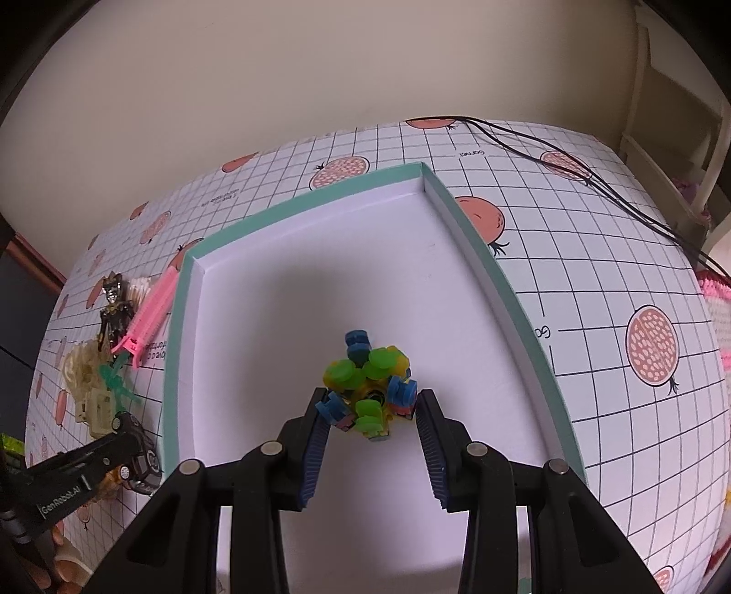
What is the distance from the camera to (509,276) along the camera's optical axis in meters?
0.176

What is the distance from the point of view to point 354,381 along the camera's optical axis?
4.14 inches

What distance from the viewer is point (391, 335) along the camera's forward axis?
0.560 feet

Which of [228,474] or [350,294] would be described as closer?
[228,474]

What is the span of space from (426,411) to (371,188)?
18.9cm

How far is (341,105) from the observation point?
329 millimetres

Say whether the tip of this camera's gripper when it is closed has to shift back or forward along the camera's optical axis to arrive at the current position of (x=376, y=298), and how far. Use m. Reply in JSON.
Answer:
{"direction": "forward", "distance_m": 0.055}

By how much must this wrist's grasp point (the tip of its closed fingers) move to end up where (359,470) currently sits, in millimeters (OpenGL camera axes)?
(-7, -45, -9)

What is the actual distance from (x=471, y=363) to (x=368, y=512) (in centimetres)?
10.2

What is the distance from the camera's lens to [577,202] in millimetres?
194

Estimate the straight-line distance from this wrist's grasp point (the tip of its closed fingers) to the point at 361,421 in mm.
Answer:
36

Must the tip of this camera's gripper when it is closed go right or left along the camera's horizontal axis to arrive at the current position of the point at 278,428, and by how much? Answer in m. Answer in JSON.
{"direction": "left", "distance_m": 0.057}

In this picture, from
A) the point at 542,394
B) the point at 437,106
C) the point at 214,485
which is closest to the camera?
the point at 214,485

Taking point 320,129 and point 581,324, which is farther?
point 320,129

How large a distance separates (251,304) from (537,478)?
0.210m

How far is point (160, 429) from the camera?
0.573ft

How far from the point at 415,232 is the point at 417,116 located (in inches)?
10.96

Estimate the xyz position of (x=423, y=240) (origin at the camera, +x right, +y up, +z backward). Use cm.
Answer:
(4.0, 6.1, -20.0)

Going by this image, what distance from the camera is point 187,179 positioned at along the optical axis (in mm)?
408

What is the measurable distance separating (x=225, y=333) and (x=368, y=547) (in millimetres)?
179

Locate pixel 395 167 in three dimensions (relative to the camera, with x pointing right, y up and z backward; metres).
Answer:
(0.021, 0.127, -0.206)

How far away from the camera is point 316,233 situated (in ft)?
0.741

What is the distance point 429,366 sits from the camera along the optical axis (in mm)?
158

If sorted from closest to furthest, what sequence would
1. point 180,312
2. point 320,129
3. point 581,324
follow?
point 581,324, point 180,312, point 320,129

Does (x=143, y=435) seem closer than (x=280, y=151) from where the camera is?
Yes

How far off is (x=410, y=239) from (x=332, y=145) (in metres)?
0.209

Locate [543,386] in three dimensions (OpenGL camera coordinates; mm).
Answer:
(88, -32, -120)
